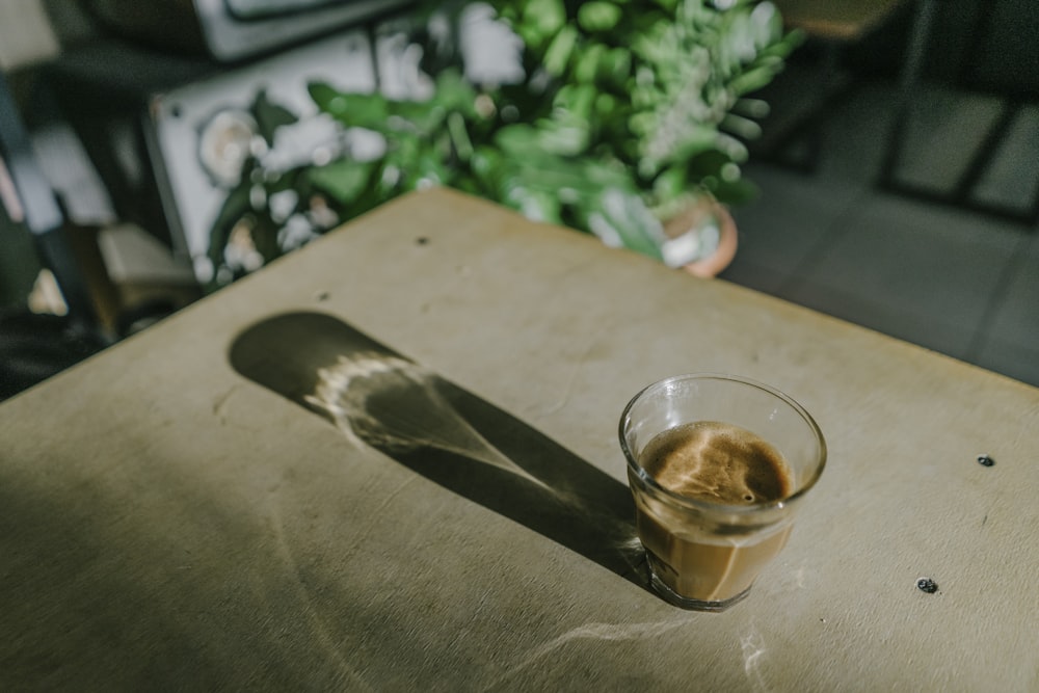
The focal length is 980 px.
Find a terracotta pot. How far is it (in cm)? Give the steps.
Pixel: (697, 225)
Endpoints: (694, 204), (720, 271)
Apparent size = √((720 - 694)² + (271 - 204)²) = 72 px
Physical size ≈ 8.9 cm
Depth = focal length × physical size / apparent size = 980 × 8.9 / 72 = 121.1 cm
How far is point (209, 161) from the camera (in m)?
0.959
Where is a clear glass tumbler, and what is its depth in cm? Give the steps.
Pixel: (698, 523)
Endpoints: (698, 608), (731, 375)
Apparent size = √((731 - 698)² + (608 - 375)²) = 235 px
Physical size ≈ 9.8 cm
Depth = focal length × physical size / apparent size = 980 × 9.8 / 235 = 40.9 cm
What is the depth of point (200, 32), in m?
0.873
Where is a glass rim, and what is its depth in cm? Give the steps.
Pixel: (722, 506)
Endpoints: (618, 431), (824, 460)
Apparent size = √((824 - 618)² + (460 - 431)²) = 208 px
Physical size ≈ 8.2 cm
Depth = focal length × physical size / apparent size = 980 × 8.2 / 208 = 38.6 cm
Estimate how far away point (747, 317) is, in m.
0.566
